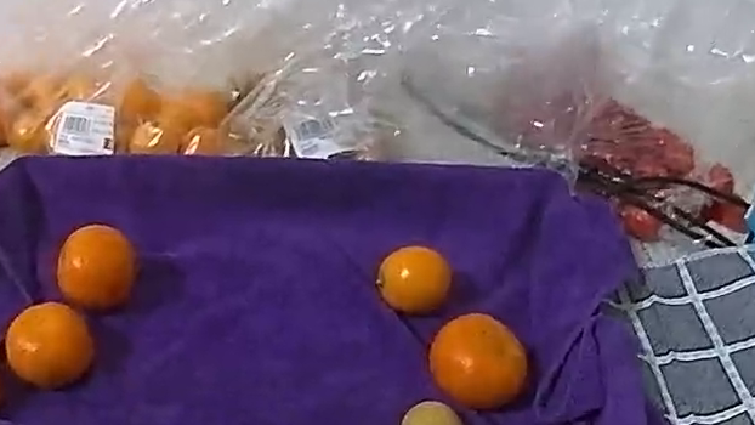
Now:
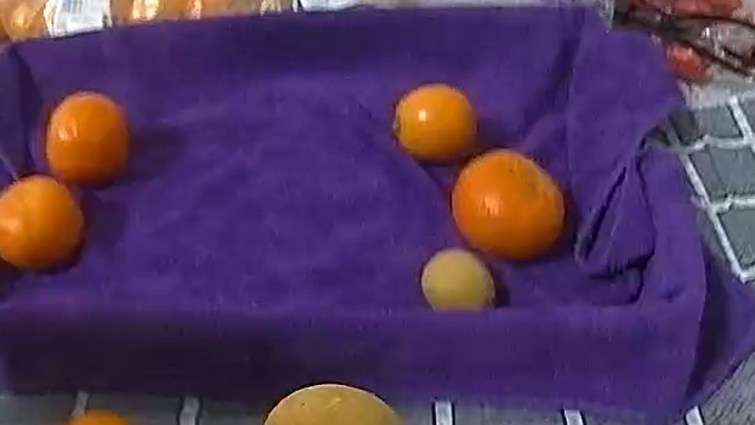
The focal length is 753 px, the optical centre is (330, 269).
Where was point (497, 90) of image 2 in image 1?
[470, 247]
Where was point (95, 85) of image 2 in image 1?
[103, 215]
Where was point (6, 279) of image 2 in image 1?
[20, 394]
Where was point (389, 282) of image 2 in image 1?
out of view
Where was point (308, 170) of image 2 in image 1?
[299, 314]
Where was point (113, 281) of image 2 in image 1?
[121, 405]
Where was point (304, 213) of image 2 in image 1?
[295, 354]
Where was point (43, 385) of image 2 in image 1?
out of view
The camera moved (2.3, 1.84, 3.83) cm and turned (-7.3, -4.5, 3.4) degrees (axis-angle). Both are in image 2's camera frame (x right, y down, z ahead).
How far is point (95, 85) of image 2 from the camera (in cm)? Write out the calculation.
Same point in image 1: (103, 215)
Lens distortion: too large to triangulate
Depth by eye ≈ 38.6 cm
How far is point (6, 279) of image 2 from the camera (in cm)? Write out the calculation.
Same point in image 1: (20, 394)
Lens distortion: too large to triangulate
Depth by eye ≈ 29.9 cm
